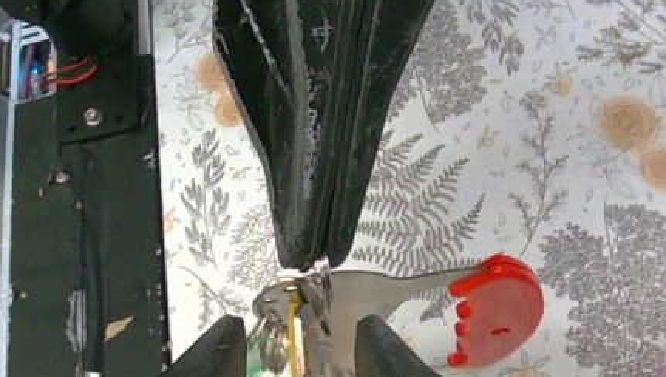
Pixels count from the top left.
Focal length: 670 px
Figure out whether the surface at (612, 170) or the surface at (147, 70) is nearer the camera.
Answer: The surface at (612, 170).
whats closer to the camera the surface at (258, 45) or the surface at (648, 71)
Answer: The surface at (258, 45).
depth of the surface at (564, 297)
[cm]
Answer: 42.7 cm.
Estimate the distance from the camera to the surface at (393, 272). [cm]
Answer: 45.1 cm.
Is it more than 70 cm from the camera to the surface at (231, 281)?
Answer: Nope.
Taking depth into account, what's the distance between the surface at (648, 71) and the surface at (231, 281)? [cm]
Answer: 32.7 cm.
